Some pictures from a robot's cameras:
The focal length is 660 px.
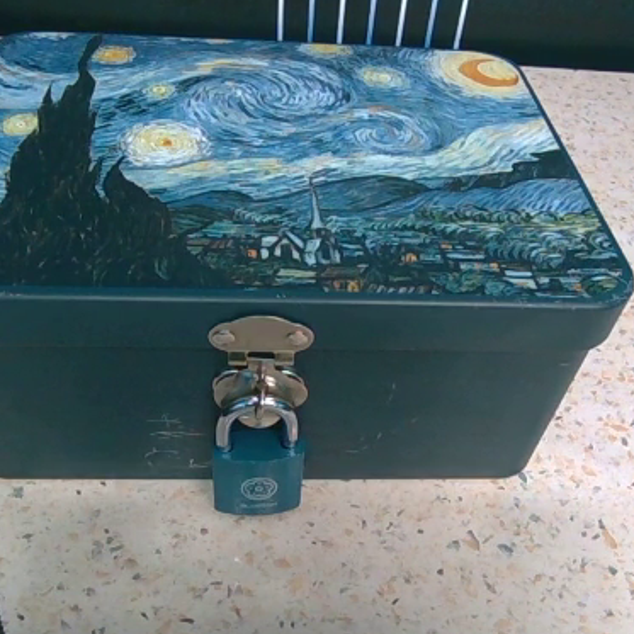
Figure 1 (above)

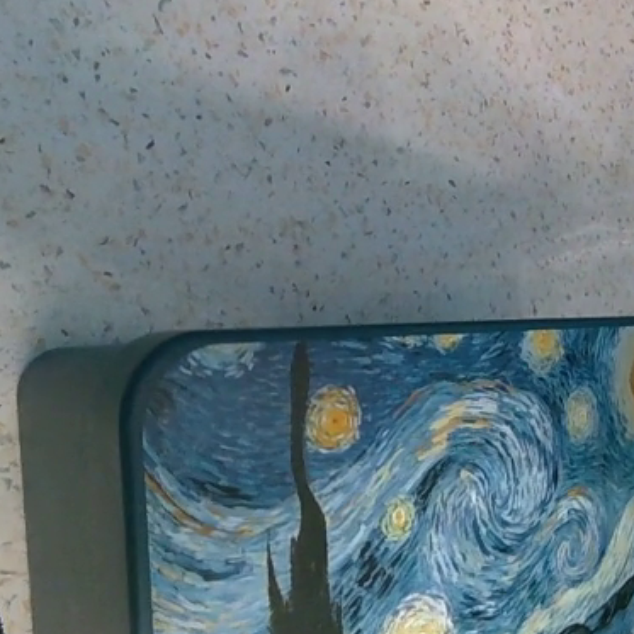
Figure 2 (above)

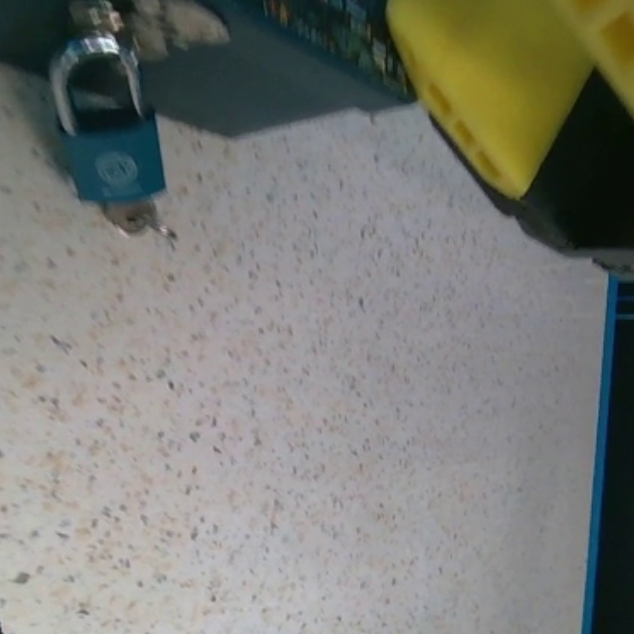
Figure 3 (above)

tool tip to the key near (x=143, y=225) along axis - 13.5 centimeters
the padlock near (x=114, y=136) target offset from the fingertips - left 5.1 centimeters, then up 5.2 centimeters, then forward 10.2 centimeters
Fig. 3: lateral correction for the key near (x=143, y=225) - left 5.5 centimeters
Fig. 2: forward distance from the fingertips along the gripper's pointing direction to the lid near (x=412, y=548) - 4.0 centimeters
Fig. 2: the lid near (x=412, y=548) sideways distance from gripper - right 1.9 centimeters
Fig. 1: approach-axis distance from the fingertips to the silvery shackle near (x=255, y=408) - 7.3 centimeters
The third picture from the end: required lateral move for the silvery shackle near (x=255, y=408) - left
